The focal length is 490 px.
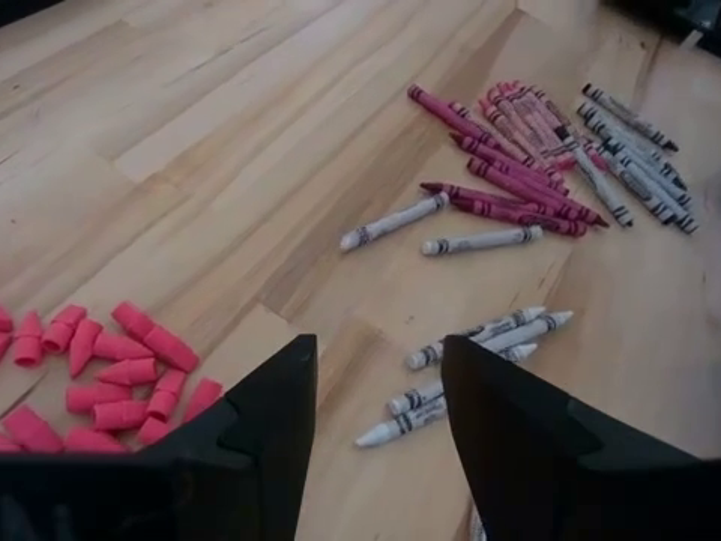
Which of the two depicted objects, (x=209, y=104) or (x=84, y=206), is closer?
(x=84, y=206)

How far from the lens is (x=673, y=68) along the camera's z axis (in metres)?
0.493

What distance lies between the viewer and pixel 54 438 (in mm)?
180

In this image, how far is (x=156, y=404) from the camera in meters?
0.195

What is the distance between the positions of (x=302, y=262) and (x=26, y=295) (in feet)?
0.434

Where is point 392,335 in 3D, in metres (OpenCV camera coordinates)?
(0.016, 0.034, 0.253)

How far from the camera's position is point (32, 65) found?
289 mm

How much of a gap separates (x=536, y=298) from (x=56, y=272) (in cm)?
25.8

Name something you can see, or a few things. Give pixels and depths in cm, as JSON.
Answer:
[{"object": "silver-grey group", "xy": [529, 331], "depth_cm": 26.9}]

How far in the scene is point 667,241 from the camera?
349 millimetres

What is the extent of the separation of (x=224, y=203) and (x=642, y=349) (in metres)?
0.257

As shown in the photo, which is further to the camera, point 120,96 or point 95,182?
point 120,96

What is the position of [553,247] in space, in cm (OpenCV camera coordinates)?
(12.4, -1.5, 31.8)

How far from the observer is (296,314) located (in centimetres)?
24.6

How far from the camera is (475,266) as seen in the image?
29.2cm

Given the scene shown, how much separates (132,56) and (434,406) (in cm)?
29.0

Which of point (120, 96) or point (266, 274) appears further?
point (120, 96)

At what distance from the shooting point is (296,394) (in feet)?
0.251
